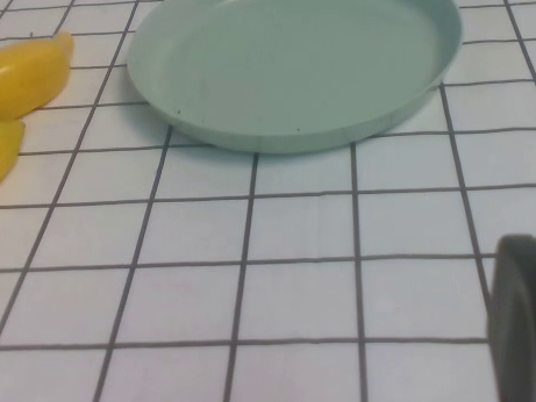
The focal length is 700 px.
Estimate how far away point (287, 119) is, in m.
0.375
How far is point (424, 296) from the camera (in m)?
0.283
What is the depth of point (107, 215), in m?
0.338
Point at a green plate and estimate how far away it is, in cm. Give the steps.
Pixel: (294, 52)
Edge pixels: (128, 55), (455, 55)
Size in the image = 455 - 128 = 327 px
Real size ~ 18.7 cm
Depth = focal length * real size / size in the image = 700 * 18.7 / 327 = 40.0 cm
